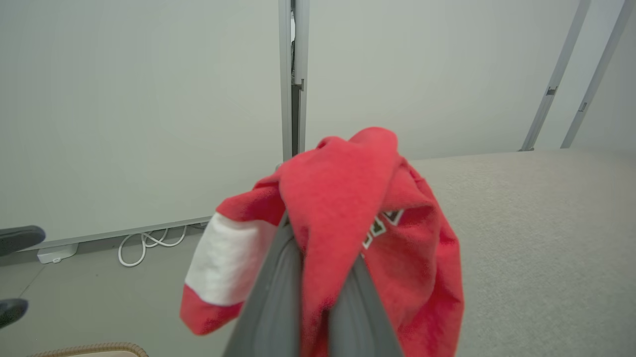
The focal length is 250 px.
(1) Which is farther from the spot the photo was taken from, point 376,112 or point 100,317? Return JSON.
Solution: {"result": "point 376,112"}
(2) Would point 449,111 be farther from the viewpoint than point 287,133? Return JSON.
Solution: {"result": true}
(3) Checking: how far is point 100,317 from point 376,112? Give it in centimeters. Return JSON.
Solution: {"result_cm": 95.2}
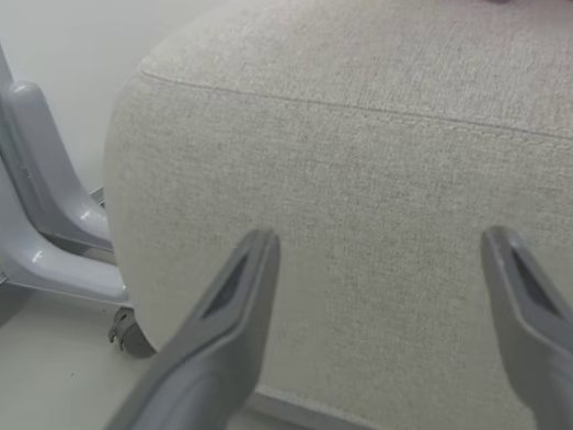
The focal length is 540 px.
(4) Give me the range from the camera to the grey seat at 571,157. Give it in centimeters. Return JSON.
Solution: {"result_cm": 22.3}
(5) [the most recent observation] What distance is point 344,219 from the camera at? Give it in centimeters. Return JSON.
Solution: {"result_cm": 28.0}
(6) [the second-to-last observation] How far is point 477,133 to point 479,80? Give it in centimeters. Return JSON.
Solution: {"result_cm": 23.3}
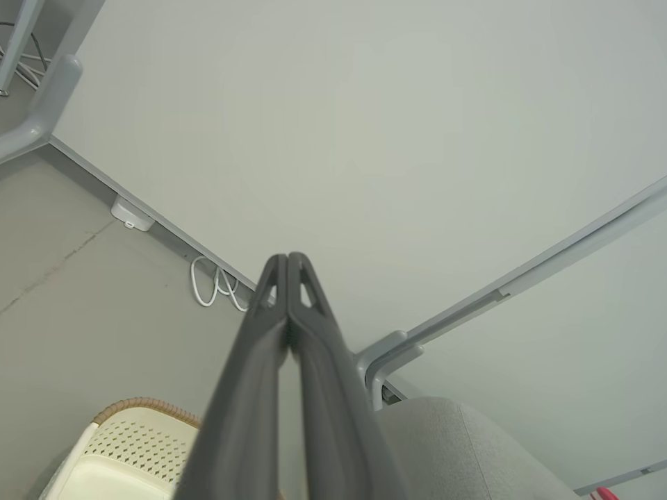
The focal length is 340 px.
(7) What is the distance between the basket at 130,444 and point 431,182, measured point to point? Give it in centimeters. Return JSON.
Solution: {"result_cm": 68.2}
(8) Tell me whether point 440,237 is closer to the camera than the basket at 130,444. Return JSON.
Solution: {"result": false}
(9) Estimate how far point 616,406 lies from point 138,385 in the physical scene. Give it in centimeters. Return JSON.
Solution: {"result_cm": 141.4}
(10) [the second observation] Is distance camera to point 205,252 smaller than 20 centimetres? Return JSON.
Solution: {"result": false}
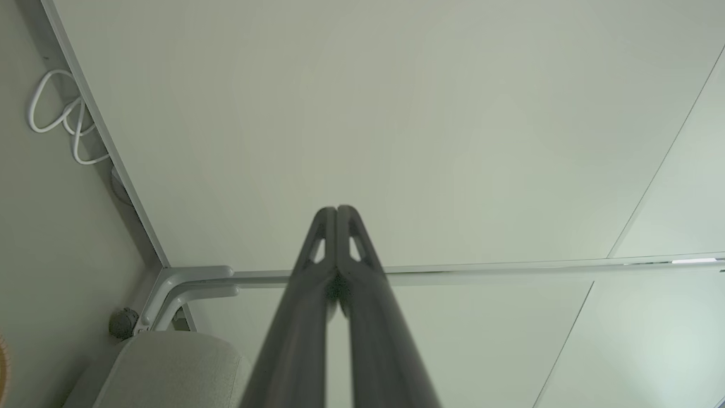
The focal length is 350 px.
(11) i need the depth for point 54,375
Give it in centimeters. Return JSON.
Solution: {"result_cm": 59.6}
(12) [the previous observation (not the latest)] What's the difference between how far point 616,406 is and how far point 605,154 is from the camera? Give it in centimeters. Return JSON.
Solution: {"result_cm": 47.3}
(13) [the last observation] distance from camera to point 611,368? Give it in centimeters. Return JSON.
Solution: {"result_cm": 122.3}
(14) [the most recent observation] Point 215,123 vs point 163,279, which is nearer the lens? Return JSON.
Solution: {"result": "point 215,123"}
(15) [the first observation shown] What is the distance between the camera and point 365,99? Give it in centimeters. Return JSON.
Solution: {"result_cm": 77.8}
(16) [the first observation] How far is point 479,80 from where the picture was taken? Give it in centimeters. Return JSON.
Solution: {"result_cm": 88.3}
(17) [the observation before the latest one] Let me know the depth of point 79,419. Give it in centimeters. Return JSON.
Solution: {"result_cm": 45.4}
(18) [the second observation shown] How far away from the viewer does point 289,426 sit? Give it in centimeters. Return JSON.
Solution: {"result_cm": 51.1}
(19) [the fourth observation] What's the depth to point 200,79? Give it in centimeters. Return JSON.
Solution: {"result_cm": 60.5}
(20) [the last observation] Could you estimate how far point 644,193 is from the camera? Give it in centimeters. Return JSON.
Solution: {"result_cm": 82.0}
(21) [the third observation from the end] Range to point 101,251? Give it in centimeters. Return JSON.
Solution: {"result_cm": 68.0}
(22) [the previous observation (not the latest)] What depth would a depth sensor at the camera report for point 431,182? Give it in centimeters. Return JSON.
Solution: {"result_cm": 70.9}
